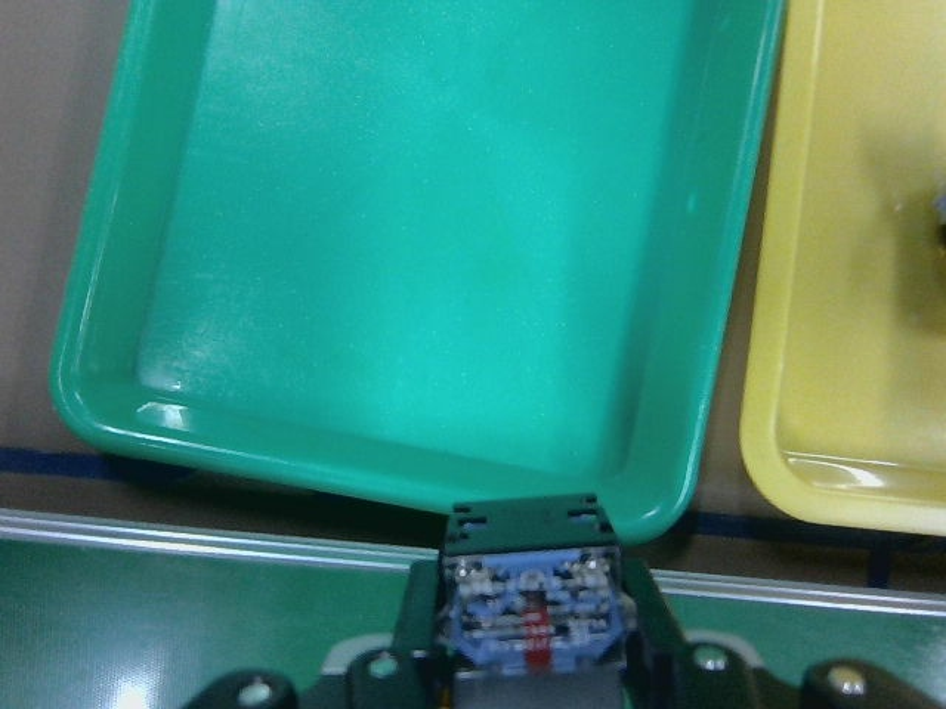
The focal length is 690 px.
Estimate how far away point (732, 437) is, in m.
0.29
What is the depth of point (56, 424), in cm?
28.1
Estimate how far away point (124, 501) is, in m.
0.28
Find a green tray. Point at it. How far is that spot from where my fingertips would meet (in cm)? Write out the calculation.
Where the fingertips would meet: pixel (526, 601), depth ≈ 16.0 cm
Green tray: pixel (408, 250), depth ≈ 28.9 cm
Ahead = object depth - fingertip depth = 28.9 - 16.0 = 12.9 cm
Right of the fingertips ≈ -4.0 cm
Down from the fingertips ≈ -10.2 cm
Total distance = √(ahead² + right² + down²) = √(12.9² + (-4.0)² + (-10.2)²) = 16.9 cm
